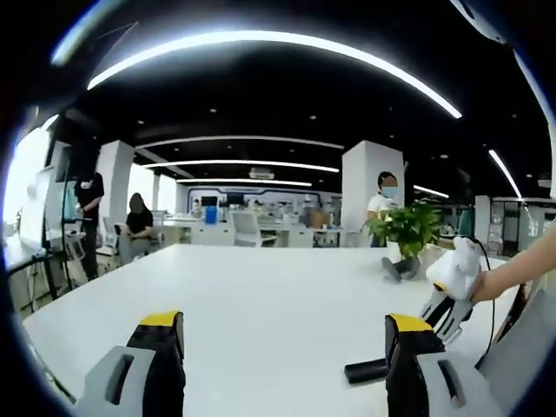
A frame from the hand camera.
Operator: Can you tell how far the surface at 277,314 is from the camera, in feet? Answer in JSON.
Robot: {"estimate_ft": 1.3}
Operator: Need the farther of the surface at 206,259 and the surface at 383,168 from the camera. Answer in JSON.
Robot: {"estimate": "surface at 383,168"}
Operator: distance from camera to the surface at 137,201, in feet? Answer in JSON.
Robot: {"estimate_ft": 5.3}
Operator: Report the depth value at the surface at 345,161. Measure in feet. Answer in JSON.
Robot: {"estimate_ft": 11.8}
